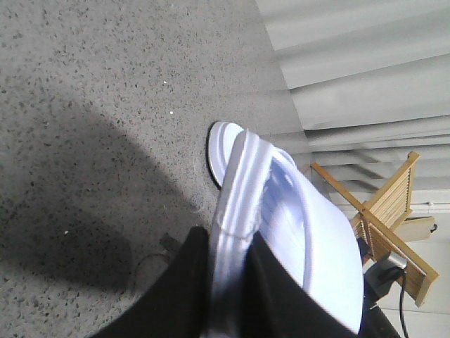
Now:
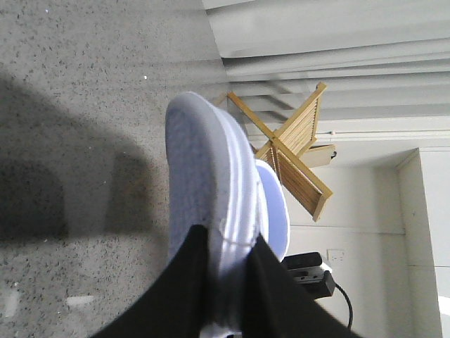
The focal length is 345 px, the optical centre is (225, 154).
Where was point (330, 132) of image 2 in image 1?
[428, 203]
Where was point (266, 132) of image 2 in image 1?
[355, 203]
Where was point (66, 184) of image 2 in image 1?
hidden
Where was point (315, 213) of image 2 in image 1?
[418, 296]
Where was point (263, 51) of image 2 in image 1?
[346, 122]
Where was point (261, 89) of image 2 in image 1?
[345, 159]
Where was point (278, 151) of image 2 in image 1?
[369, 225]
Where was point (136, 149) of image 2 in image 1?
hidden
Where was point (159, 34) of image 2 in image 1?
[250, 116]
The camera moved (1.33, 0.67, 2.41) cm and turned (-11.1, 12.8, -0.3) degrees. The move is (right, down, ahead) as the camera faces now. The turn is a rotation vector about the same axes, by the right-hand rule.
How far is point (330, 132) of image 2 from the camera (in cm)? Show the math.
In image 1: (428, 203)
Lens distortion: small
Without the rotation = (428, 203) rotated by (11.1, -12.8, 0.3) degrees = (334, 135)
Parallax in x = 334 - 330 = 4 px, too small to triangulate
Estimated depth: about 142.9 cm
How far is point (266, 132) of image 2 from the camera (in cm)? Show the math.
In image 1: (355, 203)
Lens distortion: small
Without the rotation = (355, 203) rotated by (11.1, -12.8, 0.3) degrees = (272, 135)
Parallax in x = 272 - 266 = 6 px, too small to triangulate
Estimated depth: about 96.7 cm
